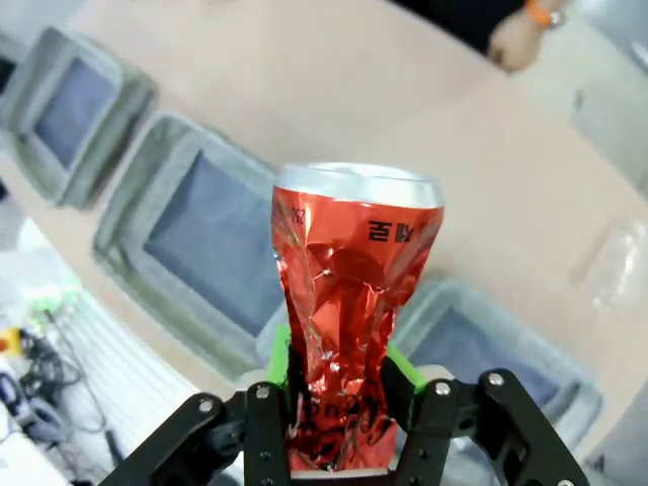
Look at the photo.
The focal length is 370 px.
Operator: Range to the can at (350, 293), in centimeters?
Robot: Maybe 9.9 centimeters.
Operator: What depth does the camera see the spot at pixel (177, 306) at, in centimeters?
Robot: 46.6 centimeters, roughly.
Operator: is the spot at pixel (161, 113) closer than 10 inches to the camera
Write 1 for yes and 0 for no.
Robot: 0
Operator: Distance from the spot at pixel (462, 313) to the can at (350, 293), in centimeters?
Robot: Straight line: 36.3 centimeters.
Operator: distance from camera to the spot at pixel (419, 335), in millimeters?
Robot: The depth is 424 millimeters.
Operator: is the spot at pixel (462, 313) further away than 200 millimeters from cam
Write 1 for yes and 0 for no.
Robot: 1
